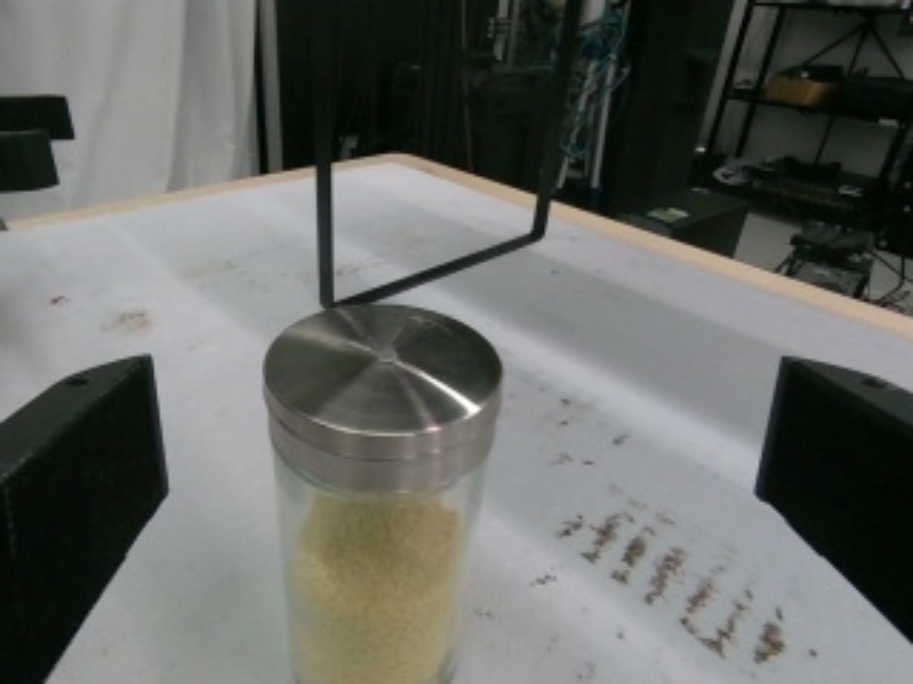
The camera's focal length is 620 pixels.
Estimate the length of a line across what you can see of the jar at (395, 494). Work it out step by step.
Physical size ≈ 4.2 cm
Edges: (278, 494), (480, 494)
Size in the image = 480 - 278 = 202 px
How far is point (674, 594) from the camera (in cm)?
19.9
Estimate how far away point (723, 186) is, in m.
2.878
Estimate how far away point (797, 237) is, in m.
1.431
